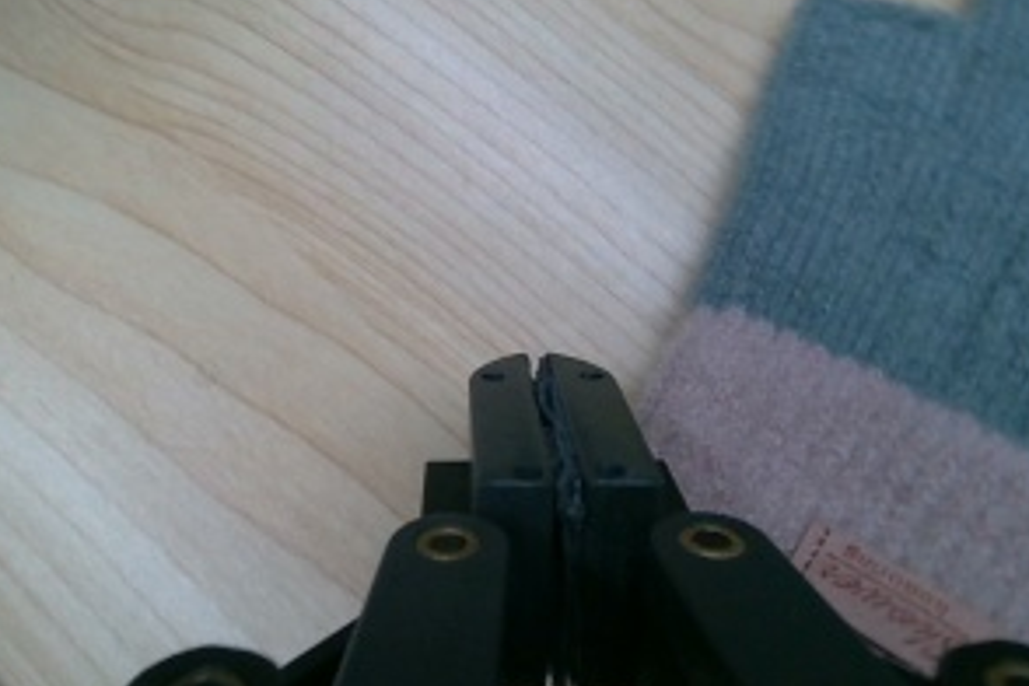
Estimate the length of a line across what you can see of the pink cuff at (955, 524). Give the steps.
True size ≈ 3.7 cm
Opposite edges: (889, 644), (1003, 439)
Apparent size = √((1003 - 889)² + (644 - 439)²) = 235 px
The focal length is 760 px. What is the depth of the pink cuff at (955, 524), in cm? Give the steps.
Distance = focal length · true size / apparent size = 760 · 3.7 / 235 = 12.0 cm
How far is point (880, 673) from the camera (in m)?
0.05
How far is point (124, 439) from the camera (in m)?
0.13
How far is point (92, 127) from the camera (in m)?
0.14
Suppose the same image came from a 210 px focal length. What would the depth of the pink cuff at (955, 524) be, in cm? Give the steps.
Distance = focal length · true size / apparent size = 210 · 3.7 / 235 = 3.3 cm
